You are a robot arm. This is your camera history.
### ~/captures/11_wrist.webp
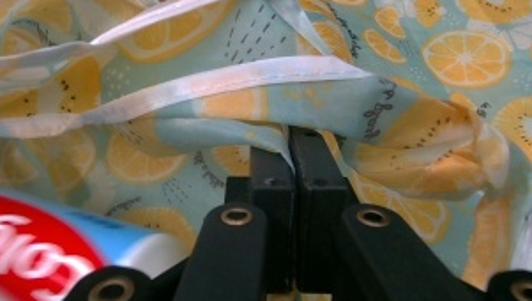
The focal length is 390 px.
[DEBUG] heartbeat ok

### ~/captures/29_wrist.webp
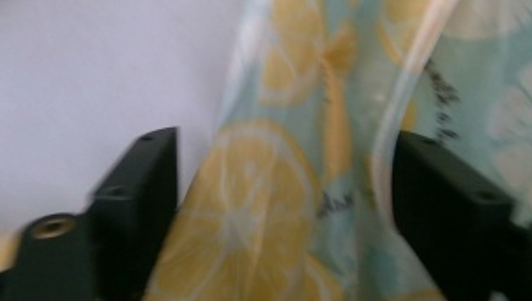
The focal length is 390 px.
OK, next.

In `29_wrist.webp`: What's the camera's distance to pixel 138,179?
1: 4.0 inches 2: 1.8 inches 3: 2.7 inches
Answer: 3: 2.7 inches
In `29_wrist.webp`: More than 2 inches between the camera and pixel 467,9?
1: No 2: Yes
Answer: 2: Yes
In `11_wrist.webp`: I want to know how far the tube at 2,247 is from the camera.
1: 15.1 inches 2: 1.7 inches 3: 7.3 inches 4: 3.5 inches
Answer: 4: 3.5 inches
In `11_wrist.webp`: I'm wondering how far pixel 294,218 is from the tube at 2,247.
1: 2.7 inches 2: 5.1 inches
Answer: 1: 2.7 inches
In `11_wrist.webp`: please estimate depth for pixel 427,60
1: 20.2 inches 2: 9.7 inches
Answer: 2: 9.7 inches
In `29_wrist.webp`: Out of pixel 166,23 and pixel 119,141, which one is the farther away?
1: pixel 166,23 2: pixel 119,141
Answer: 1: pixel 166,23
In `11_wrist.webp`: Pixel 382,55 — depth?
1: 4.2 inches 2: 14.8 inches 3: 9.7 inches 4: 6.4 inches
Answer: 3: 9.7 inches
